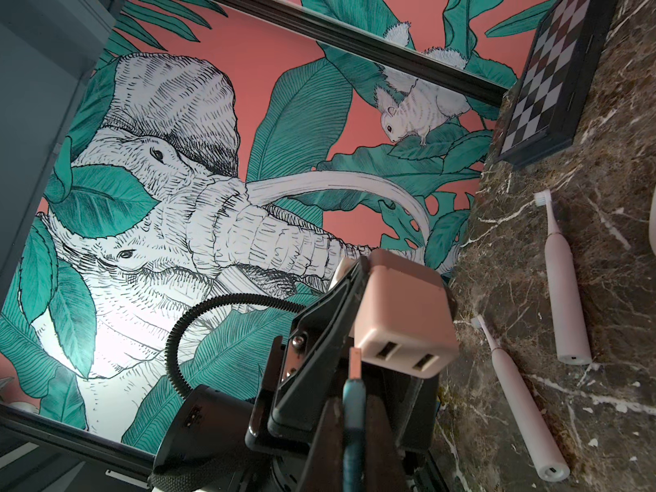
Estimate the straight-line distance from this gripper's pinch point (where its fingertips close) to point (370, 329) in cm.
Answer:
2.8

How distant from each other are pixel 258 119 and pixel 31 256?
1.889ft

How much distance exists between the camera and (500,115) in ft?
1.95

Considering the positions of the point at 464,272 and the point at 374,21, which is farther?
the point at 374,21

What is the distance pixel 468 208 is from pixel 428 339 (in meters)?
0.62

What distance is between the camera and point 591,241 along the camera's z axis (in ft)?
0.86

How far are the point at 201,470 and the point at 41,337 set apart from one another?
0.72 meters

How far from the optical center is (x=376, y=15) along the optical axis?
607 millimetres

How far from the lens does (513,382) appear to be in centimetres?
28.4

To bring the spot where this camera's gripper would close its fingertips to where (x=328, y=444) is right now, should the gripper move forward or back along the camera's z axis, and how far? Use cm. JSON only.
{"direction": "back", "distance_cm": 2.3}

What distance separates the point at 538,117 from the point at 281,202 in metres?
0.50

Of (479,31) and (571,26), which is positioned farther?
(479,31)

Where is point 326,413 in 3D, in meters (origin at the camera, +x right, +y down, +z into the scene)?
(0.000, 0.047, 0.081)

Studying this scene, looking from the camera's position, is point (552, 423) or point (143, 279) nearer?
point (552, 423)

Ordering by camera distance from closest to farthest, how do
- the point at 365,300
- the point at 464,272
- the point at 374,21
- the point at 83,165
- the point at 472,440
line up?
the point at 365,300 → the point at 472,440 → the point at 464,272 → the point at 374,21 → the point at 83,165

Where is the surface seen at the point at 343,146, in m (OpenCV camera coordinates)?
(0.040, -0.220, 0.665)

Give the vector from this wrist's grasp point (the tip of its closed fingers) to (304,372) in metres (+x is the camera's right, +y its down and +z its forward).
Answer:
(-0.019, 0.003, 0.035)

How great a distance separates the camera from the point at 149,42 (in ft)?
2.26

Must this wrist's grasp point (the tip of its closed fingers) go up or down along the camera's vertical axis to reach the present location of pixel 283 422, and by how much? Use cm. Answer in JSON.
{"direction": "down", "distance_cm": 2.5}

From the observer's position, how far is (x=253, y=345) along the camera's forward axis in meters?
0.64

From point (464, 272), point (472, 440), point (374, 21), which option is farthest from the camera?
point (374, 21)

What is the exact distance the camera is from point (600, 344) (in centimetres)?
22.1

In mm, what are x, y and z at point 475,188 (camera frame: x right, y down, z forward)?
(360, -130, 647)

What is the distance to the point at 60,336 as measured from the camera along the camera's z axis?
0.65 meters

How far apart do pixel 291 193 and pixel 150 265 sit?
0.35 meters

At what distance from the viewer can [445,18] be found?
0.55 metres

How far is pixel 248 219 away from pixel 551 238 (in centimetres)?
56.8
